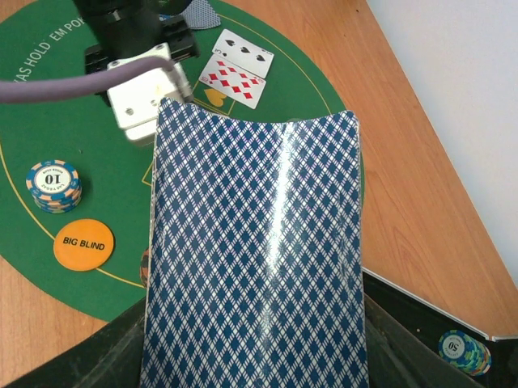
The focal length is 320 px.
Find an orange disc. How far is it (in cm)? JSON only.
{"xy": [83, 244], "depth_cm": 28.7}
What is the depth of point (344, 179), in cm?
8.5
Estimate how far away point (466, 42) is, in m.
0.533
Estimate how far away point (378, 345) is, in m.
0.066
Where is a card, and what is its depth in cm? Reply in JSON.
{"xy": [231, 46], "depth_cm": 46.8}
